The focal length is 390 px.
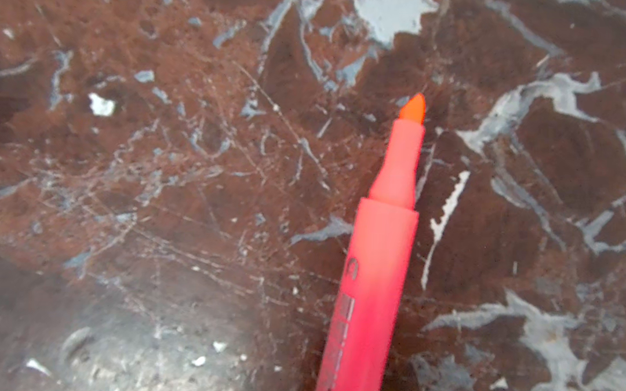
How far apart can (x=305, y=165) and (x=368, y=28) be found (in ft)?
0.125

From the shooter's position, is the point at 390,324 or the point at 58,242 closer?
the point at 390,324

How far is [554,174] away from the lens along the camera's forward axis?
9.9 centimetres

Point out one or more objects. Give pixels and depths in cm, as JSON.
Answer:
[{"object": "pink pen", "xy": [375, 263], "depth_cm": 8.9}, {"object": "desk", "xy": [615, 142], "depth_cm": 9.8}]

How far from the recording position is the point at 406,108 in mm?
101

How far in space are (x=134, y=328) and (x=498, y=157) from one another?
104mm

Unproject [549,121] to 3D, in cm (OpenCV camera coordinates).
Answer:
(6.6, -1.9, 9.9)

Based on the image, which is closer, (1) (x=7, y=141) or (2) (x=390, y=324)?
(2) (x=390, y=324)

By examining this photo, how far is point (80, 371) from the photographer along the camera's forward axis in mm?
110

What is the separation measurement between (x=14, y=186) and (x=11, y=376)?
0.044m

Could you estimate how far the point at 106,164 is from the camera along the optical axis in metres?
0.109

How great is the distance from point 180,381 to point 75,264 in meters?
0.038

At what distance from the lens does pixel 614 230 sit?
0.321ft

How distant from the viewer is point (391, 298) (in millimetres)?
88

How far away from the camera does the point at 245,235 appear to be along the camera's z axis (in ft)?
0.348

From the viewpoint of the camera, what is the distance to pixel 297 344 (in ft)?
0.345

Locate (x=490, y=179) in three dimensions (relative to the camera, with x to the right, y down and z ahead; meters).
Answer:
(0.049, -0.004, 0.101)
